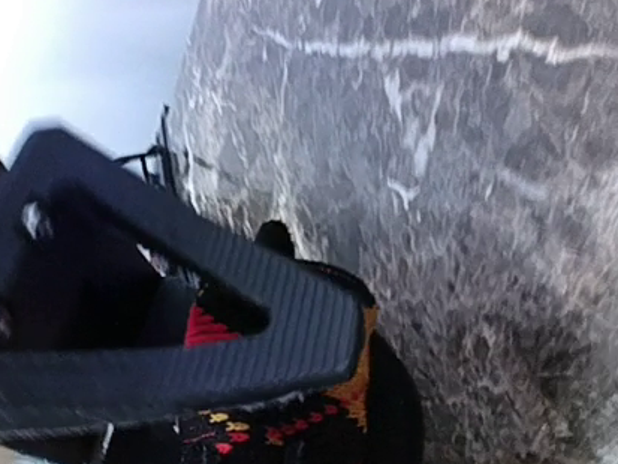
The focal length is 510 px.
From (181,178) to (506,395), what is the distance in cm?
41.3

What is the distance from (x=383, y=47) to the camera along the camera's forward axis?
17.5 centimetres

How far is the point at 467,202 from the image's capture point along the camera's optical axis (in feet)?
0.427

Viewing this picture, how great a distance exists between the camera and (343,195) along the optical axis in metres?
0.190

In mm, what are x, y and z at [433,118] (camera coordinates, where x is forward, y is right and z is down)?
(147, 37, -33)

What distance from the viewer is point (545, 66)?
109mm

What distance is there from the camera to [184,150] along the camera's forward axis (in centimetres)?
48.5

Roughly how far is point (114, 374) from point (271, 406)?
0.028 metres

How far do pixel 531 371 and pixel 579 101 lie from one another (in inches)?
2.33

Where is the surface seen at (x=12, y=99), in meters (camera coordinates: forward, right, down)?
(0.596, -0.399, -0.178)

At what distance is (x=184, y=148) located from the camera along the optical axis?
0.486m

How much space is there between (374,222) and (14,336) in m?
0.116

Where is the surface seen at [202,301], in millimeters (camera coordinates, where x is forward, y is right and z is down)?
(102, -21, 14)

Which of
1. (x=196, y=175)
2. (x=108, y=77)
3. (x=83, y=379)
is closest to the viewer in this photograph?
(x=83, y=379)

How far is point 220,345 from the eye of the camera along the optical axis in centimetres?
8.5

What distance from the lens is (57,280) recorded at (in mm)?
97

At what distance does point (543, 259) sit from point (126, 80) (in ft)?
2.096

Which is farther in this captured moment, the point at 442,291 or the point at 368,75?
the point at 368,75

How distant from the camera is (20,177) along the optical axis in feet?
0.321

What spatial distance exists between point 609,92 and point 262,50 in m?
0.243

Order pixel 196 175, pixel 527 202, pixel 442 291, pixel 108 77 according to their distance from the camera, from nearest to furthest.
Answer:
pixel 527 202
pixel 442 291
pixel 196 175
pixel 108 77

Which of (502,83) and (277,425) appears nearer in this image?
(277,425)

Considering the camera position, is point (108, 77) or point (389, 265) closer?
point (389, 265)
